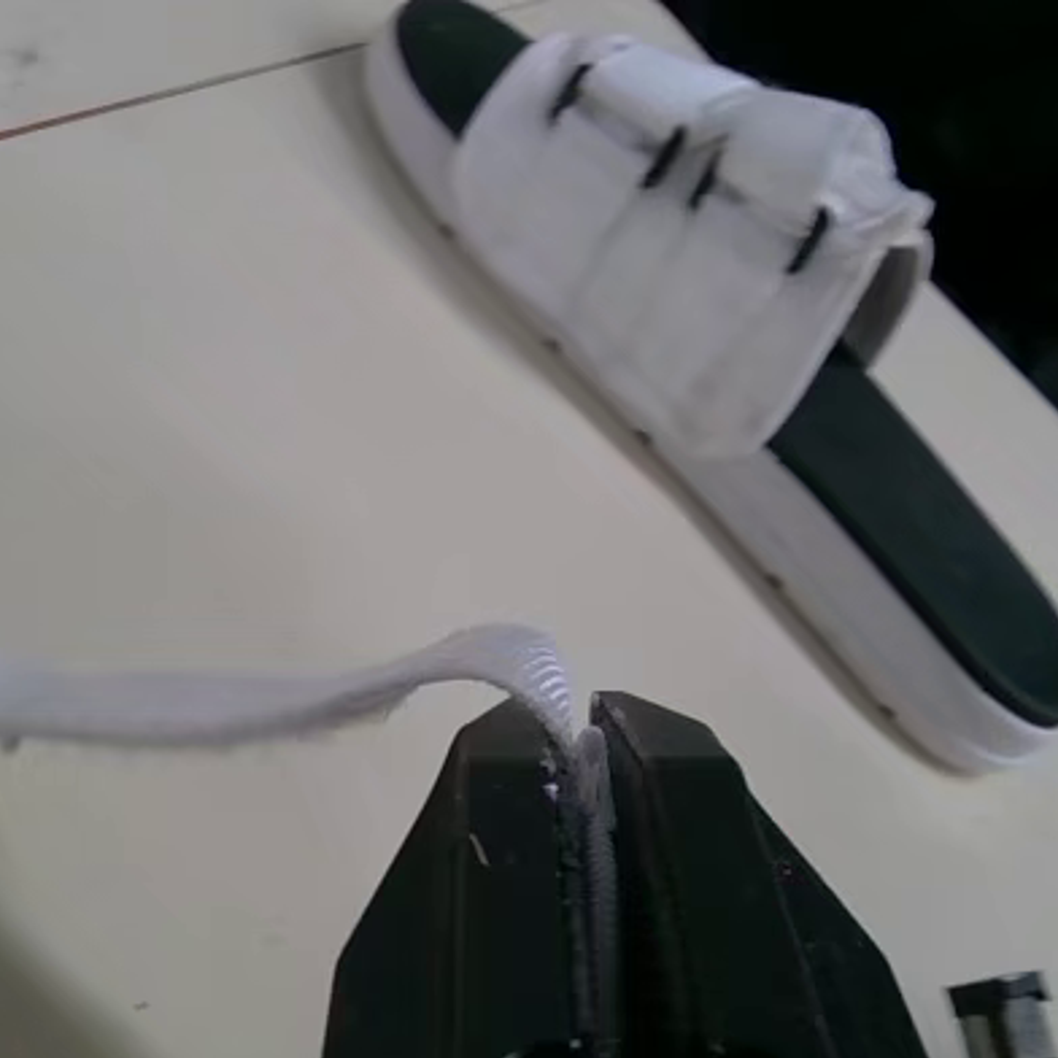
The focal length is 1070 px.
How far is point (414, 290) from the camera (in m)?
0.29
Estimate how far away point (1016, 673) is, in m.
0.29
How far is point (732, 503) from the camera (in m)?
0.29
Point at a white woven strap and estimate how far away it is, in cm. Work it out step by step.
Location: (694, 222)
Edge pixels: (559, 342), (803, 97)
Span in pixels = √((803 − 559)² + (342 − 97)²) = 346 px
Real span ≈ 8.3 cm
Depth = focal length × real span / span in pixels = 1070 × 8.3 / 346 = 25.7 cm
